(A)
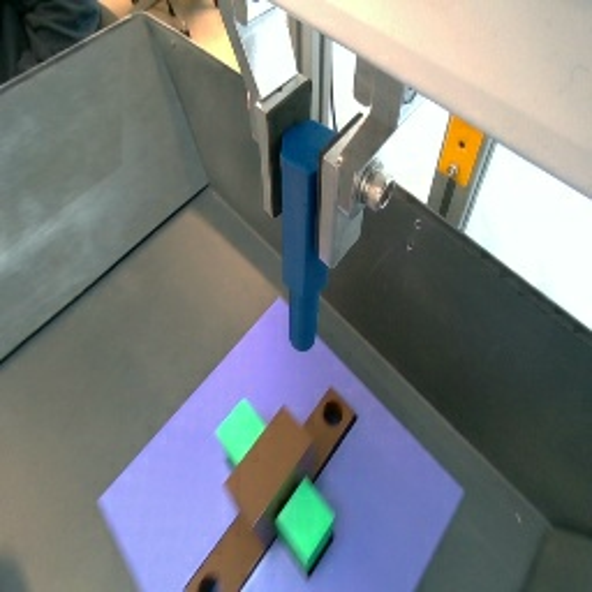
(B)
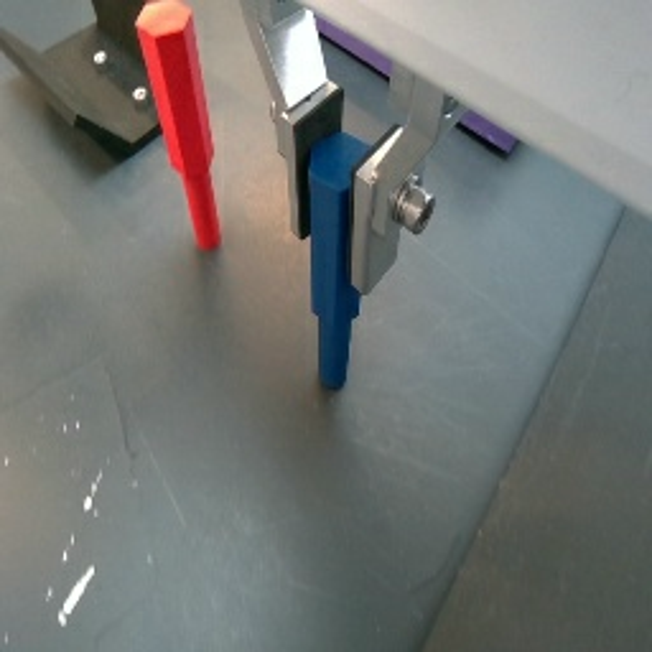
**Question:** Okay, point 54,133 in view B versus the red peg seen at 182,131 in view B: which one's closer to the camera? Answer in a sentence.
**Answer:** Of point 54,133 in view B and the red peg seen at 182,131 in view B, the shallower in depth is the red peg seen at 182,131 in view B.

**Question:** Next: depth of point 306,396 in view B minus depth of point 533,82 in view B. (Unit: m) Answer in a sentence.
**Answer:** The extra depth of point 306,396 in view B over point 533,82 in view B is 0.141 metres.

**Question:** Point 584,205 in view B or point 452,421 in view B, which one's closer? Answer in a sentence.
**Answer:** Point 452,421 in view B and point 584,205 in view B differ in depth, and the closer of them is point 452,421 in view B.

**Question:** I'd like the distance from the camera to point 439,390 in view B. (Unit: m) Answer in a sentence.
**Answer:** In camera coordinates, point 439,390 in view B has a depth of 0.207 metres.

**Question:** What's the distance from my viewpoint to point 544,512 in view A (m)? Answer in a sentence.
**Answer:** Seen from the camera, point 544,512 in view A lies at a depth of 0.345 metres.

